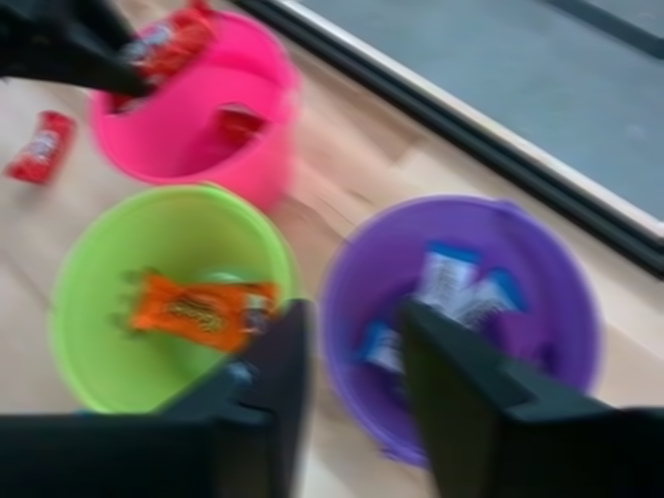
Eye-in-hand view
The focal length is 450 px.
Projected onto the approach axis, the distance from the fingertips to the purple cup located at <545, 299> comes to 5.9 in.
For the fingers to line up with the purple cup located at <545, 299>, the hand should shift 5.0 in right.
